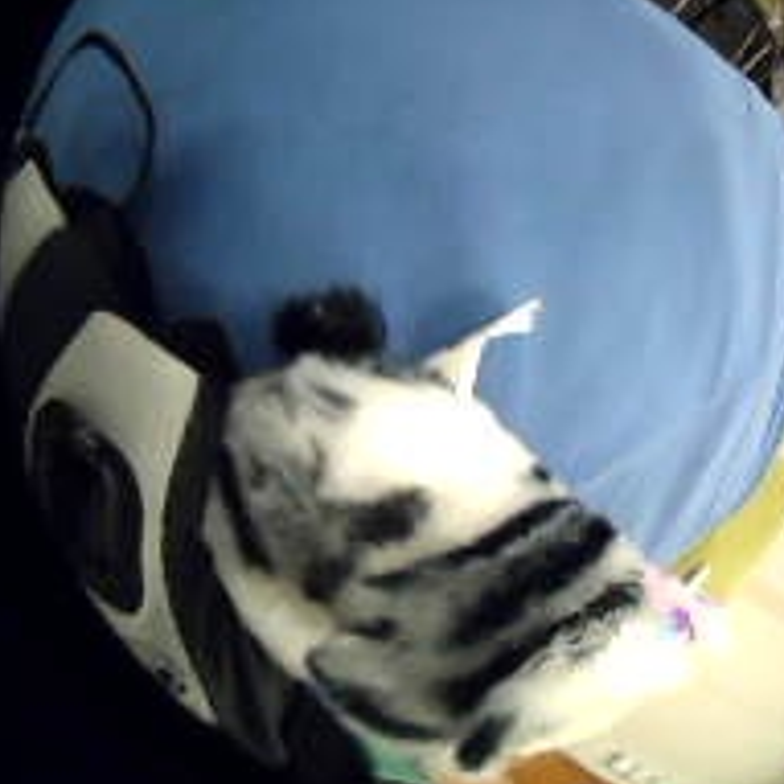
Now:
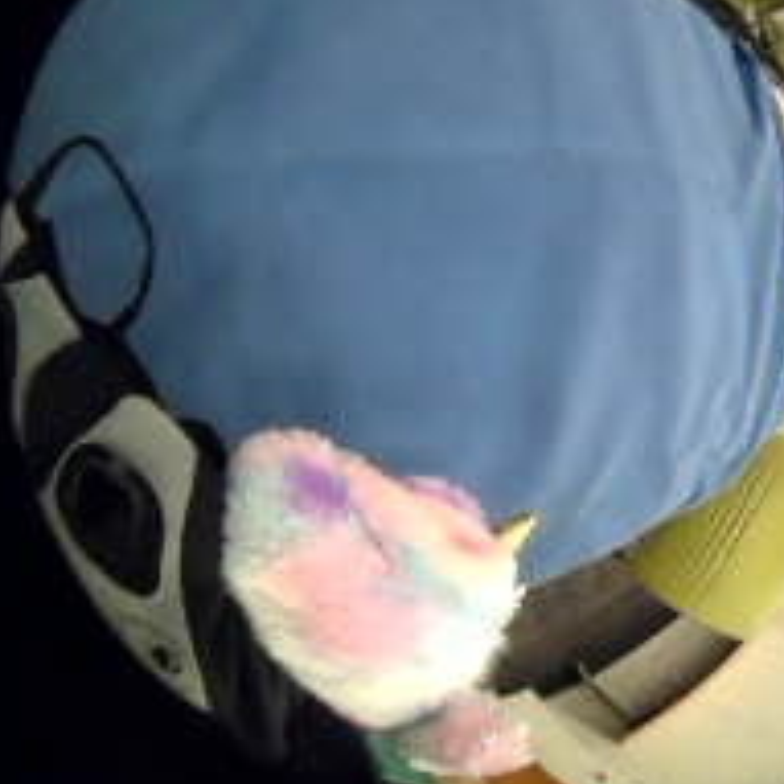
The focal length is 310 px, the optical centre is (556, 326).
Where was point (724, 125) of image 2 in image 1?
out of view
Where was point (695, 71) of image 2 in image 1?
out of view
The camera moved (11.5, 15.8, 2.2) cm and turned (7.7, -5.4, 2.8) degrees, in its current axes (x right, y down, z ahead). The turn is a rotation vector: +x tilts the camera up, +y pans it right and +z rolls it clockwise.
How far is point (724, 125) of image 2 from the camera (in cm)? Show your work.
In image 1: out of view, so can't triangulate
Estimated depth: about 21.1 cm
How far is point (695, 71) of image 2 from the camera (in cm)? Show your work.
In image 1: out of view, so can't triangulate
Estimated depth: about 18.6 cm
